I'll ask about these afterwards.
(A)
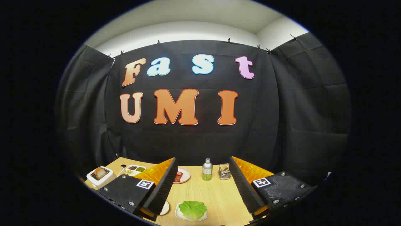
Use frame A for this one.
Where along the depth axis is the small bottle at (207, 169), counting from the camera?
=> approximately 54.0 cm
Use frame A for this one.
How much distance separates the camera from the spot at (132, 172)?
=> approximately 49.8 cm
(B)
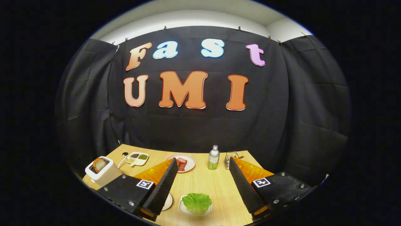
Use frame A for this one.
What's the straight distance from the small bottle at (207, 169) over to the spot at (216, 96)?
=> approximately 65.5 cm
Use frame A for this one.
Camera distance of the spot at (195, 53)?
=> approximately 84.1 cm
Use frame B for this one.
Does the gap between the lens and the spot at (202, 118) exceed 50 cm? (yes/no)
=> yes
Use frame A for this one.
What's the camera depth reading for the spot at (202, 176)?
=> approximately 56.1 cm
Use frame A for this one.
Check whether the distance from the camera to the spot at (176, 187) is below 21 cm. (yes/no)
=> no
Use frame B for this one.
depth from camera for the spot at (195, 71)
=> approximately 75.1 cm
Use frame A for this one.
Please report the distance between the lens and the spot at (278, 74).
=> approximately 81.9 cm
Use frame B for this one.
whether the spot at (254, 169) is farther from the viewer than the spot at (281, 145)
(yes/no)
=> no
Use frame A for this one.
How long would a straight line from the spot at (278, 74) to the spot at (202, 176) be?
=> approximately 132.0 cm
